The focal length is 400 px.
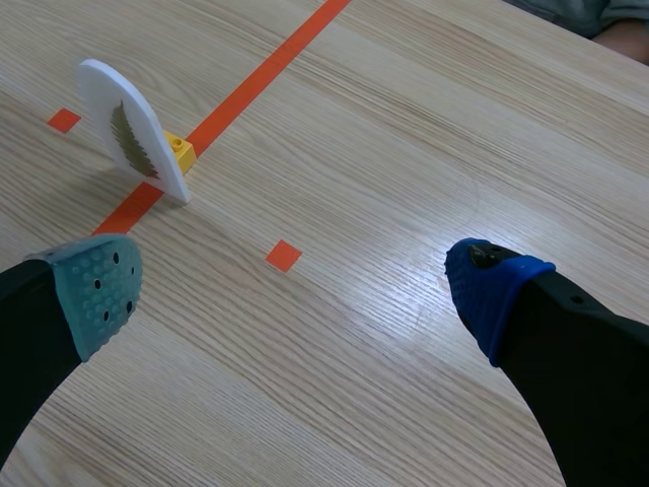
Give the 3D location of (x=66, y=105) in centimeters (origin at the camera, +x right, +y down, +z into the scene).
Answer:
(-22.5, -11.6, 33.2)

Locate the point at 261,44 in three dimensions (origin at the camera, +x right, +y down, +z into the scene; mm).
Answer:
(-68, -194, 387)

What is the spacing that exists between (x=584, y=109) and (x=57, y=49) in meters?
0.51

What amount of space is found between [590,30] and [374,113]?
406mm

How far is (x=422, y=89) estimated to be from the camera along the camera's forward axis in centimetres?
38.6

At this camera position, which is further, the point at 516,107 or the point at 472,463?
the point at 516,107

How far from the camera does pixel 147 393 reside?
0.824ft

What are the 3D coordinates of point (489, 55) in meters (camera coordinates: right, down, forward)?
(0.169, -0.198, 0.418)

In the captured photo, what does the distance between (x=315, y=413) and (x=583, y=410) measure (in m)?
0.21

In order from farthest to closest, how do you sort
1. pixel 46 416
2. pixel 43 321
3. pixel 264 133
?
pixel 264 133 > pixel 46 416 > pixel 43 321

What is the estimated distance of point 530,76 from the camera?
0.41 meters

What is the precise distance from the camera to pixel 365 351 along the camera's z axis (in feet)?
0.91

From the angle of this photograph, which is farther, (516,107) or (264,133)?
(516,107)

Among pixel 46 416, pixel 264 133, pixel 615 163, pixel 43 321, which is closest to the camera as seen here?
pixel 43 321

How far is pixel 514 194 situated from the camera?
347 millimetres

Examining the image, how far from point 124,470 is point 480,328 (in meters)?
0.24

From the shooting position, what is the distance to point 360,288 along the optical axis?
0.30 metres

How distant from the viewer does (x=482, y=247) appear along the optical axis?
0.327ft

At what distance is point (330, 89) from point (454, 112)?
0.12 m

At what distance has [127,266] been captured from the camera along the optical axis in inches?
4.01

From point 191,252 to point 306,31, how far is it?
0.26m

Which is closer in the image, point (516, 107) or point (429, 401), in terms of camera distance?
point (429, 401)

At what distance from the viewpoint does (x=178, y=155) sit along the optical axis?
0.30 meters
